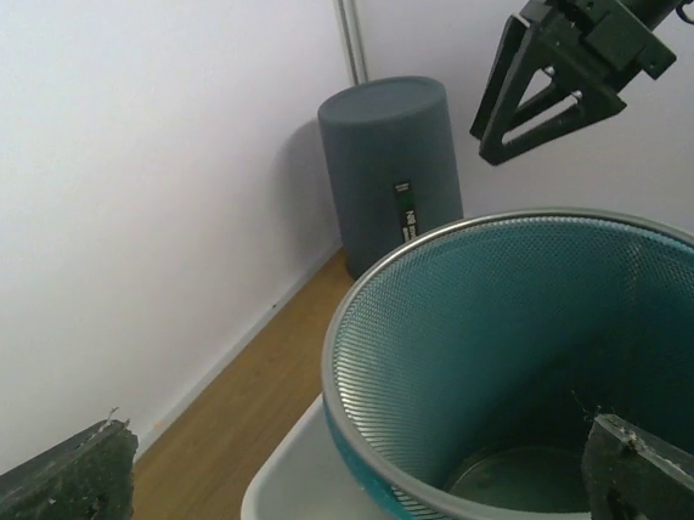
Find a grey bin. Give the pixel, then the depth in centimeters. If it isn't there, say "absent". 390,160, 66 cm
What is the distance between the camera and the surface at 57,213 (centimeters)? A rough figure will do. Maybe 52 cm.
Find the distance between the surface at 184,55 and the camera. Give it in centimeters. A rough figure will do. I'd say 61 cm.
